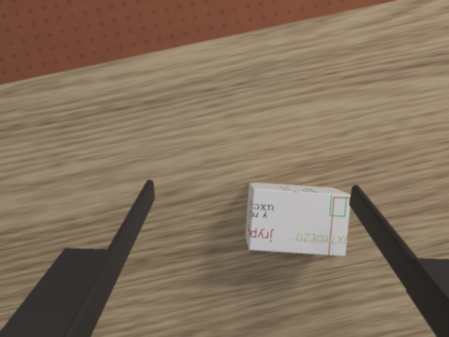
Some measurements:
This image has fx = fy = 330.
Q1. Estimate the left/right move needed to align the gripper with pixel <219, 260>. [millimeters] Tell me briefly.
A1. Something like 18 millimetres to the left.

Q2. Estimate the sideways and vertical offset of the box at pixel <297, 219> from the gripper's line of sight. [millimeters] Answer in a sentence.
A2. Adjust 39 millimetres to the right and 60 millimetres down.

Q3. I need the approach-axis distance from the fingertips to the box at pixel <297, 219>. [millimeters] Tell me briefly.
A3. 79 millimetres more.

Q4. What's the planar correction from the current tool axis to pixel <262, 328> (millimeters)? Reply in plain English.
A4. 19 millimetres to the right and 173 millimetres down in the gripper's own frame.

Q5. How far away does pixel <307, 121> sit from the point where this was shot (millimeters)? Tell me briefly.
A5. 274 millimetres.

